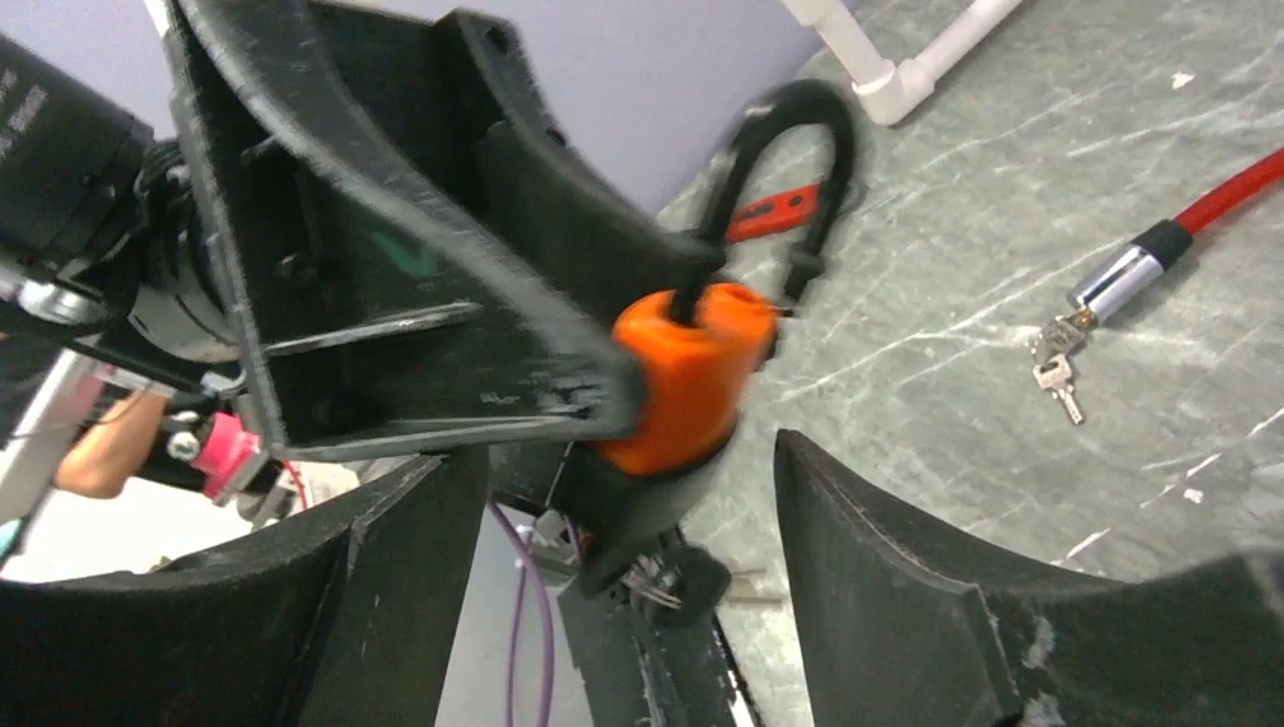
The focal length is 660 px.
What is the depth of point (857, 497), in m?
0.100
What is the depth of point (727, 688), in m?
0.413
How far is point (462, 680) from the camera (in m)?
0.583
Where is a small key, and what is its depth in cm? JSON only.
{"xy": [1054, 374], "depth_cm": 36.2}
